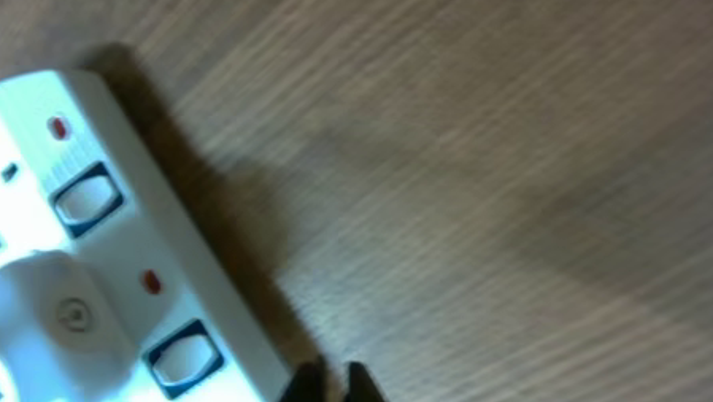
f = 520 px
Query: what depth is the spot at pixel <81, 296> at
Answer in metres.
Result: 0.13
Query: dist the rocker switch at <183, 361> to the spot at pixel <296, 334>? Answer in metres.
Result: 0.03
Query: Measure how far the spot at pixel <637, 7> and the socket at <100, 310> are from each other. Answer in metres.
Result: 0.15
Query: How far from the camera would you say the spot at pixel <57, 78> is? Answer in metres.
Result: 0.15
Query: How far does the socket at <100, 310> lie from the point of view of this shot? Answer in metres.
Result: 0.13
